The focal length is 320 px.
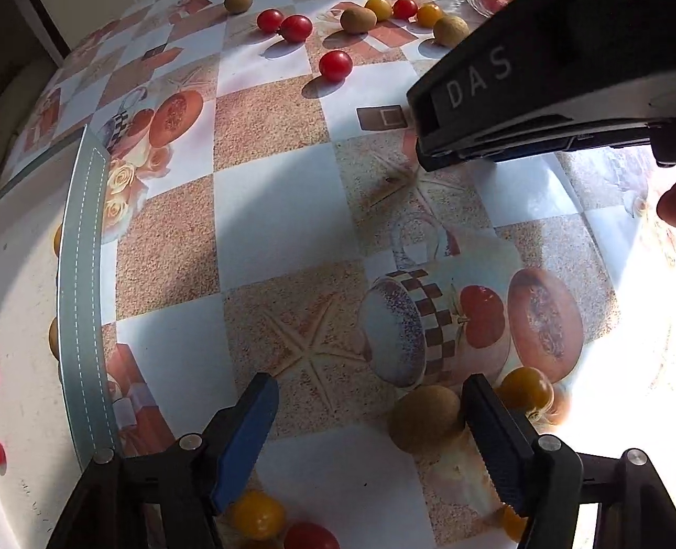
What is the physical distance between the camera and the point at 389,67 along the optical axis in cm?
17.5

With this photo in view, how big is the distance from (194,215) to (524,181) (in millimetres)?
168

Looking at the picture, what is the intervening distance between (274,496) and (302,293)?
0.282 feet

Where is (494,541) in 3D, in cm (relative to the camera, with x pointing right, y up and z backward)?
(6.5, -11.5, -9.1)

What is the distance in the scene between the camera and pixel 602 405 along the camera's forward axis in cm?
10.4

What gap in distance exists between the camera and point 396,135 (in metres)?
0.15

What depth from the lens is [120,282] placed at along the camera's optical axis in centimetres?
14.1

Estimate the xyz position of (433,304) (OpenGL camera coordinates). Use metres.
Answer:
(0.039, -0.012, -0.126)

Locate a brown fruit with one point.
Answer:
(426, 418)

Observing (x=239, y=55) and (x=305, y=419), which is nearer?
(x=305, y=419)

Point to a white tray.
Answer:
[14,302]

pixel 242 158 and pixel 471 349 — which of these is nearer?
pixel 471 349

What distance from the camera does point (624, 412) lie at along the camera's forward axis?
10.1cm

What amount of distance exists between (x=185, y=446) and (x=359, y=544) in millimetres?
84

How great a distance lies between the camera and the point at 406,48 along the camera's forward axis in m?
0.18

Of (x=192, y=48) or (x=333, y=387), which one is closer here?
(x=333, y=387)

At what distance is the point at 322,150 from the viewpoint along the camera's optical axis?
0.505ft

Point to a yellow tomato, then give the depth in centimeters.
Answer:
(526, 390), 9.7 centimeters

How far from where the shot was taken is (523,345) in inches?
4.64
